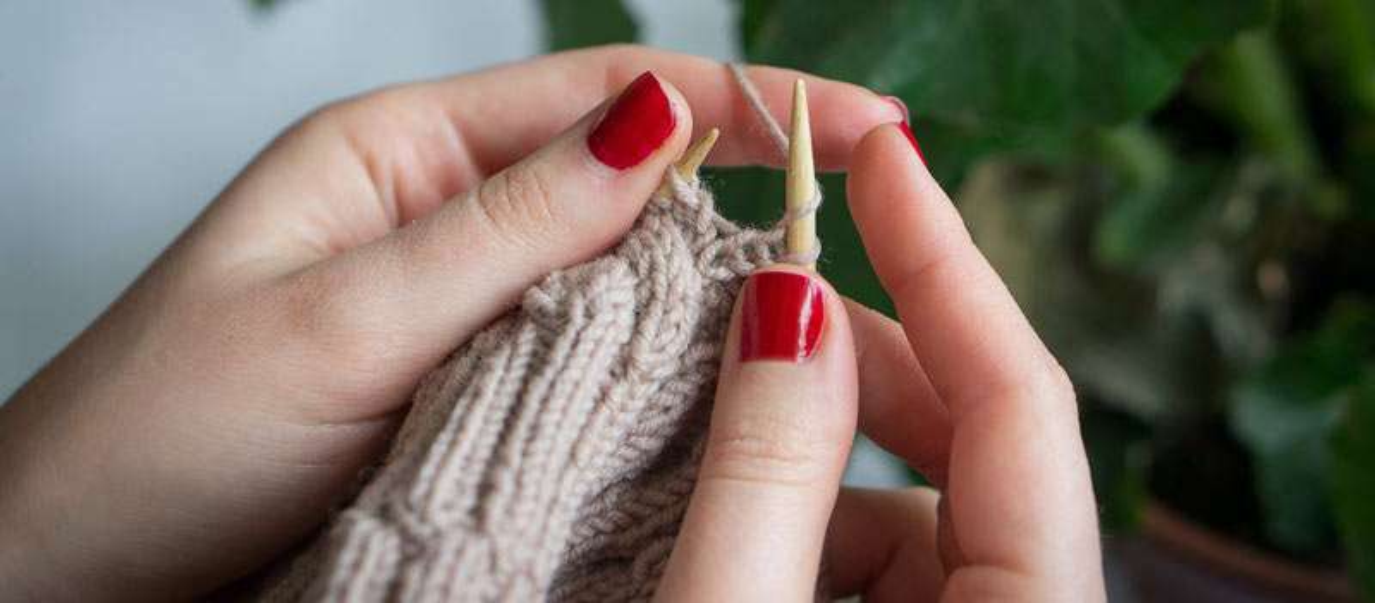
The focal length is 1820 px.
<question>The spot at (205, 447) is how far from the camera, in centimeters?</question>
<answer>It's roughly 27.5 centimeters from the lens.</answer>
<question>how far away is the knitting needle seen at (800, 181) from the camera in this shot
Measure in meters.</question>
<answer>About 0.260 meters.</answer>
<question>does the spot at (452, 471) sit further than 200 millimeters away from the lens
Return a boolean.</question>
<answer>True</answer>
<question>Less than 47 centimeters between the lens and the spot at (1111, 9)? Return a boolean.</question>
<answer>True</answer>
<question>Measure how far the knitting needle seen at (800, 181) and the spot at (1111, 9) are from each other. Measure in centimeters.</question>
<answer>Estimated: 6.7 centimeters.</answer>
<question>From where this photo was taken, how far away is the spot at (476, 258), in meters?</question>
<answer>Depth: 0.264 meters.</answer>
